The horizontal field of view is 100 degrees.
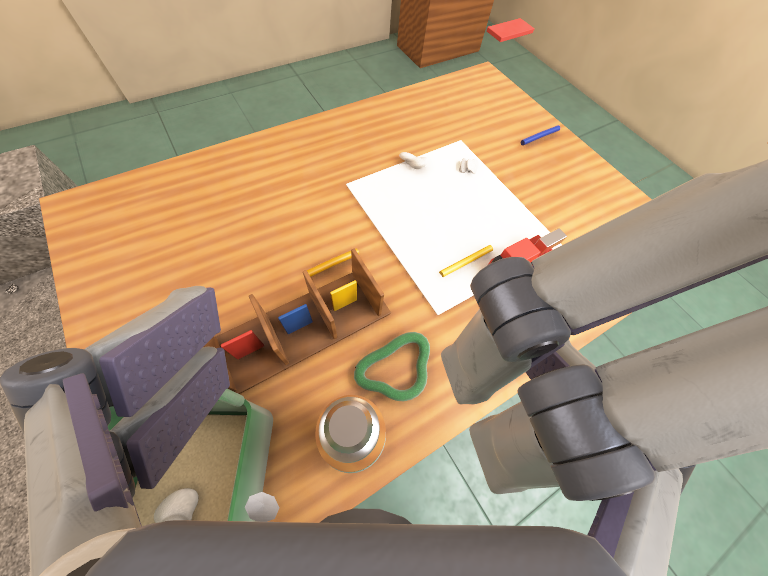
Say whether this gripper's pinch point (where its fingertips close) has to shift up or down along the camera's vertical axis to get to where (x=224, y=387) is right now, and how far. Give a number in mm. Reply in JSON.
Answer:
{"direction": "down", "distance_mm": 19}

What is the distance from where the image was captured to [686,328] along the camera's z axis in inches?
59.92

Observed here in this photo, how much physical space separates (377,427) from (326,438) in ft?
0.175

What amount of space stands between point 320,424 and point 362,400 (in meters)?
0.046

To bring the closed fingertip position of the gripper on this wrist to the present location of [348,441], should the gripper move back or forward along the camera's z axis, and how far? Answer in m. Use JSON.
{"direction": "forward", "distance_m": 0.151}

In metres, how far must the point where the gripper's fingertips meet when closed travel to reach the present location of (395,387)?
0.490

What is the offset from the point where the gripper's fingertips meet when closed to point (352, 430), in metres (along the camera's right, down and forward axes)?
(-0.024, 0.103, 0.155)

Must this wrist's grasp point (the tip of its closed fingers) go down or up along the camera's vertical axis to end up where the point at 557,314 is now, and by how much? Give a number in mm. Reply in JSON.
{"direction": "up", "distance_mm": 17}

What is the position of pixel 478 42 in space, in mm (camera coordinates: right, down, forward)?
(706, -1833, 2427)

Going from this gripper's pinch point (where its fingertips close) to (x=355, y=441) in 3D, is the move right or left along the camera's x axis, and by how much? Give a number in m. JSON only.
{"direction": "left", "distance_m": 0.021}

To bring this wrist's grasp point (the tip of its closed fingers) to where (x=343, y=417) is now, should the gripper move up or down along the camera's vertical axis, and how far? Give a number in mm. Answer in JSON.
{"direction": "down", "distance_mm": 94}

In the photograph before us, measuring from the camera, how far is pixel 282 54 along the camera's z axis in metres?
2.200

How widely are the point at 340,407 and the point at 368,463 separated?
0.092 meters

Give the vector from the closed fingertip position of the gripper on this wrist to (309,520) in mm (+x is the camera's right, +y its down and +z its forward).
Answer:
(-110, 333, 365)

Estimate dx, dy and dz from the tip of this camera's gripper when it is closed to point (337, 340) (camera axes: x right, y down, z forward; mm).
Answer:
(-85, 78, 488)

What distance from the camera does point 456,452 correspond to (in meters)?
1.221

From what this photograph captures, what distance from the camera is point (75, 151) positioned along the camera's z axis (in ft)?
5.830

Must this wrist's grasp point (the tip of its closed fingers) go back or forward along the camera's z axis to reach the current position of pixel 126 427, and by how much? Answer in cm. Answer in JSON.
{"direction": "back", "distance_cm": 4.0}

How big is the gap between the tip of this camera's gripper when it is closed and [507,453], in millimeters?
65

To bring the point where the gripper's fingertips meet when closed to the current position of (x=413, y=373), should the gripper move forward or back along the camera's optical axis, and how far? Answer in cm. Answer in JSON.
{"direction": "forward", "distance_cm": 47.6}
